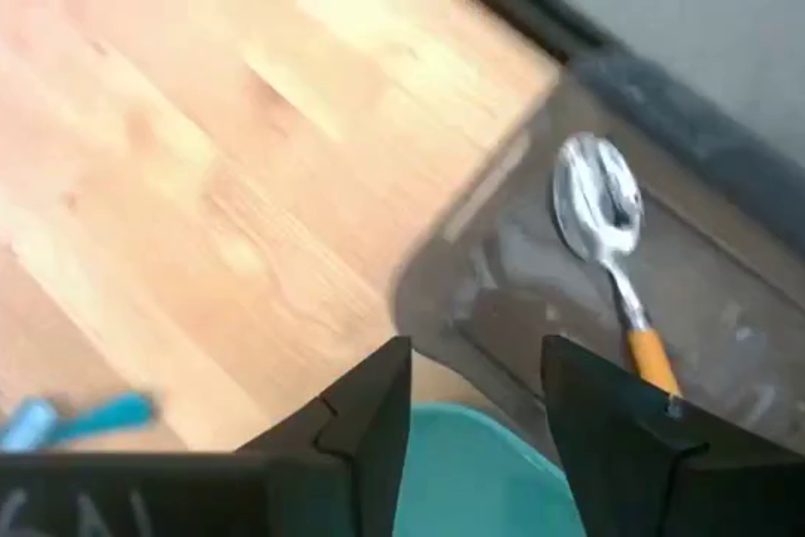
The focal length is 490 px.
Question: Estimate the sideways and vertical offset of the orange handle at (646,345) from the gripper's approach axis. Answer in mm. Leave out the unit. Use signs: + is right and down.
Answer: [+93, +58]

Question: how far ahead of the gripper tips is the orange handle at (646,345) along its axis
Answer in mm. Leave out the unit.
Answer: 108

